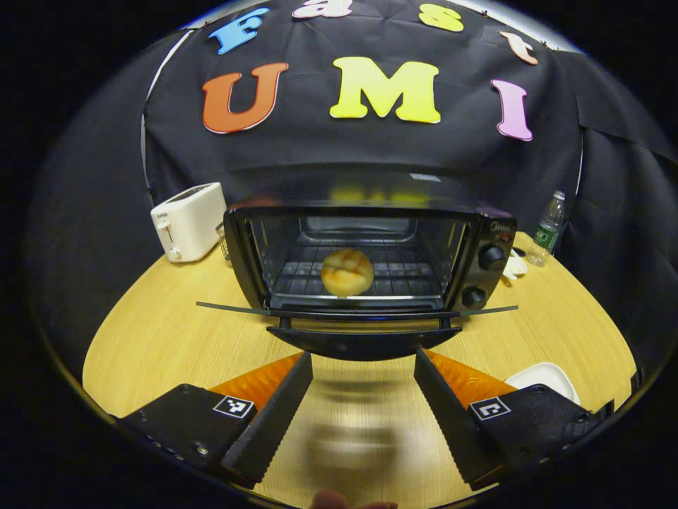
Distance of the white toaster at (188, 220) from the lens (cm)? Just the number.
41.3
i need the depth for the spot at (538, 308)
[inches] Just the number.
10.6
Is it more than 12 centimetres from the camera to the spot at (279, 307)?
yes
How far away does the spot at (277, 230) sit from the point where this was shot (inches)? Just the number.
12.6
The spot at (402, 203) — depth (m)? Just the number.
0.203
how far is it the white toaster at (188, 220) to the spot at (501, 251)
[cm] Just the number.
55.7
